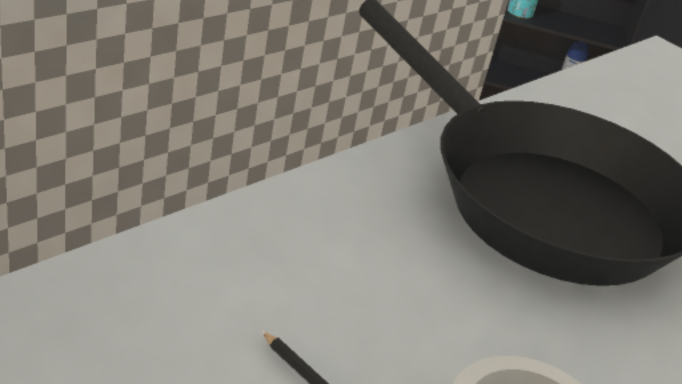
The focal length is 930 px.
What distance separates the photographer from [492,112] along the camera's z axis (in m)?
0.86

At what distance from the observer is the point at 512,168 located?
0.85 m

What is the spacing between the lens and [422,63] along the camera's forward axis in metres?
0.89

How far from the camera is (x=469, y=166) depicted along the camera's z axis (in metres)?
0.84

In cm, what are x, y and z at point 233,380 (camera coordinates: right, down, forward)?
(-6.6, 11.8, 58.6)

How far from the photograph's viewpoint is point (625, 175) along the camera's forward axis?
865 mm

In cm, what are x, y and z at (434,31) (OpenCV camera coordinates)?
(13.0, -22.0, 128.7)

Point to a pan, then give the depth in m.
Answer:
[558,180], 0.851 m

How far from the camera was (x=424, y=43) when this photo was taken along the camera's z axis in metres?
1.28

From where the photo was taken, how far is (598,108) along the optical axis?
1001 mm

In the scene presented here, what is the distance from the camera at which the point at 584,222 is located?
2.629ft
